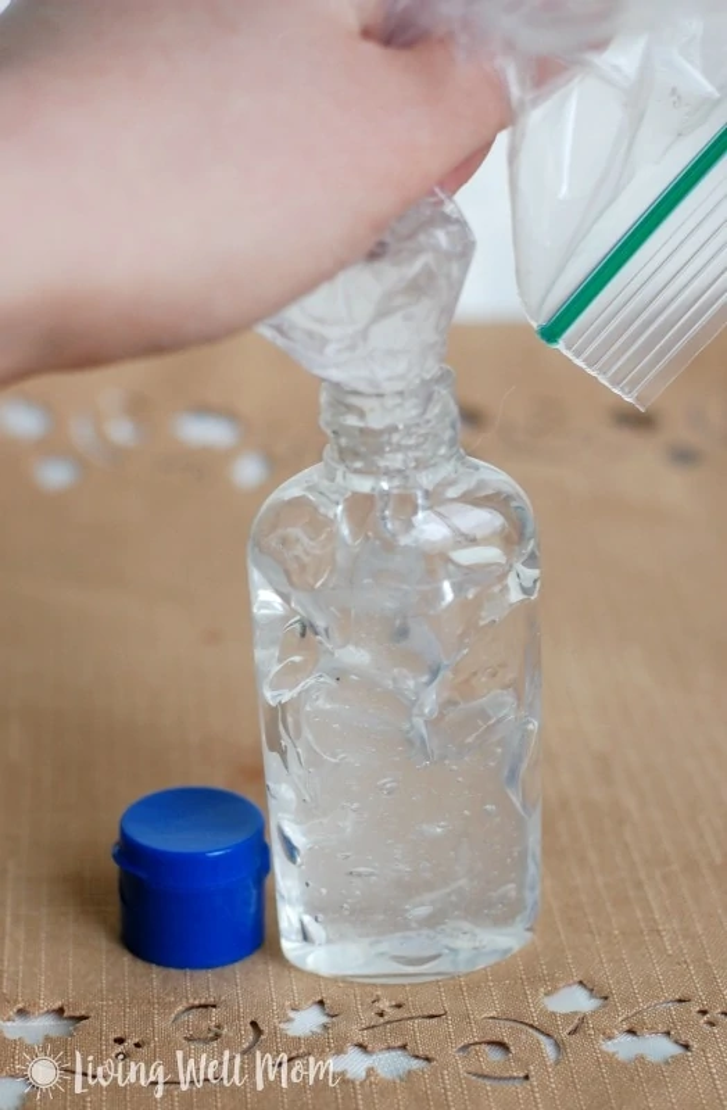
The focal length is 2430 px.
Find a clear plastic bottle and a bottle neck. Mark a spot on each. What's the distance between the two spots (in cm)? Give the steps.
Clear plastic bottle: pixel (400, 693), depth ≈ 37.3 cm
Bottle neck: pixel (393, 430), depth ≈ 35.9 cm
Gap across the image ≈ 4.0 cm
Depth gap = 37.3 - 35.9 = 1.4 cm
Total distance = sqrt(gap across the image^2 + depth gap^2) = sqrt(4.0^2 + 1.4^2) = 4.2 cm
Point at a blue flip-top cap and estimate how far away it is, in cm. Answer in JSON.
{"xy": [192, 877], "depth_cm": 36.8}
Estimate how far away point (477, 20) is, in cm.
32.5
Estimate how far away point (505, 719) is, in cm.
37.7
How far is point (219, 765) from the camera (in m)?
0.431
